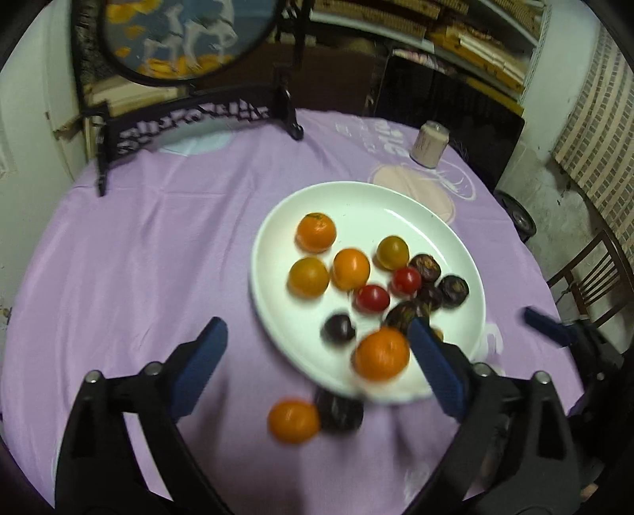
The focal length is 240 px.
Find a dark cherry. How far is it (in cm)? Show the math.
Pixel: (340, 329)
Opposite edges: (324, 336), (352, 322)
Size in the image = sqrt((352 - 324)^2 + (336 - 322)^2) = 31 px
True size: about 2.6 cm
Depth = focal length * true size / size in the image = 240 * 2.6 / 31 = 20.1 cm
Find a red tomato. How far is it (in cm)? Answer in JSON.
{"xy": [406, 279], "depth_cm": 22.8}
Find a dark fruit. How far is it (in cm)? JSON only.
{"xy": [454, 288], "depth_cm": 23.5}
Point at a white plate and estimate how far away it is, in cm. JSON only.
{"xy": [366, 213], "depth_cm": 30.7}
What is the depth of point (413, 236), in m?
0.298
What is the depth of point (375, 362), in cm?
16.6
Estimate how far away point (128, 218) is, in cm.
24.9
